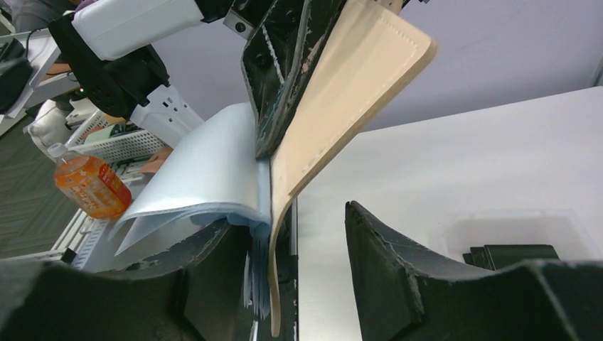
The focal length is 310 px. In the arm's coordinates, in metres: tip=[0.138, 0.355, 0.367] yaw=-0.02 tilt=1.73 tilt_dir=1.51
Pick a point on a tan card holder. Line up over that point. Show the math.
Tan card holder: pixel (377, 52)
Spot straight below the gripper: (296, 206)
Offset right in the picture ≈ 0.042 m
Offset up in the picture ≈ -0.010 m, ignoring height (the point only appears above the landing spot because of the viewpoint)
Picture right, in the arm's axes = (cos(yaw), sin(yaw)) = (cos(-0.02), sin(-0.02)) = (1.000, -0.020)
Picture up, in the arm's axes = (-sin(yaw), cos(yaw)) = (0.020, 1.000)
Move = offset right · picture right + offset up · picture up = 0.042 · (1.000, -0.020) + (-0.010) · (0.020, 1.000) = (0.042, -0.011) m
Goal = tip + move = (0.138, 0.355) + (0.042, -0.011) = (0.180, 0.344) m
Distance to move = √(0.042² + (-0.011)²) = 0.043 m
Lined up before the move (within 0.02 m)? 0.043 ≥ 0.02, so no
